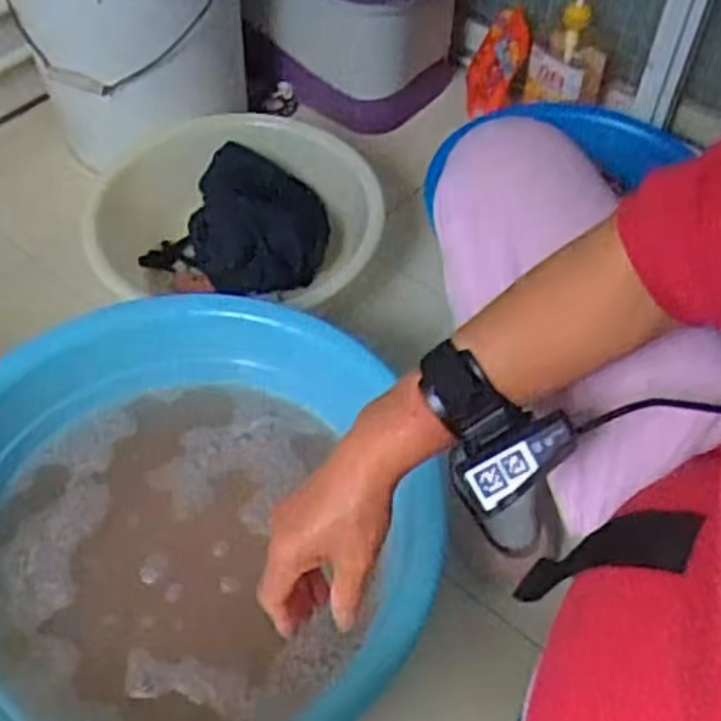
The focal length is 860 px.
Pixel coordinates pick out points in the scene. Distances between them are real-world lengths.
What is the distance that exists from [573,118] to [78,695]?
0.87m

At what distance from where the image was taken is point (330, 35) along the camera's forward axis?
1.13 metres

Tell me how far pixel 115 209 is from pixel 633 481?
2.486 ft

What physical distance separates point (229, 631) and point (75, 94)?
702mm

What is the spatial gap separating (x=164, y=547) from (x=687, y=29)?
2.807 feet

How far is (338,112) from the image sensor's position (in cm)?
124.5

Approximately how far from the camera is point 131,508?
0.79m

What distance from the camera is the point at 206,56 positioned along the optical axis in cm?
110.0

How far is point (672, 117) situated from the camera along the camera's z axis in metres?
1.13

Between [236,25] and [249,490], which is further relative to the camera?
[236,25]

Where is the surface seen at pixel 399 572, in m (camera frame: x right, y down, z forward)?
(0.029, 0.159, 0.650)

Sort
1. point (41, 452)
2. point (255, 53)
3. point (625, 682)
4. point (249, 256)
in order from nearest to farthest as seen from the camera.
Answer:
point (625, 682) < point (41, 452) < point (249, 256) < point (255, 53)

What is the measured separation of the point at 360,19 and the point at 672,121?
44.2cm

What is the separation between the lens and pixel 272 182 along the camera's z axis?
112.0 cm

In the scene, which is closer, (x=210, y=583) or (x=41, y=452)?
(x=210, y=583)

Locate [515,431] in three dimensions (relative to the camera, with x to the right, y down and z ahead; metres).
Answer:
(0.085, 0.039, 0.467)

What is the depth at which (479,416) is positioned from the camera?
0.47 metres

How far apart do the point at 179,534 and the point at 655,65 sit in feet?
2.71

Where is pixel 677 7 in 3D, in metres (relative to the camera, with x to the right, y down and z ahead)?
(0.386, -0.430, 1.018)

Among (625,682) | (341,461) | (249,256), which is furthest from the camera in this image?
(249,256)

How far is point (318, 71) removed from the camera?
1.21 metres

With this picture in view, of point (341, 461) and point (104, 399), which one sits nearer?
point (341, 461)

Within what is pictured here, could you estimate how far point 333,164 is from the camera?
1.21m
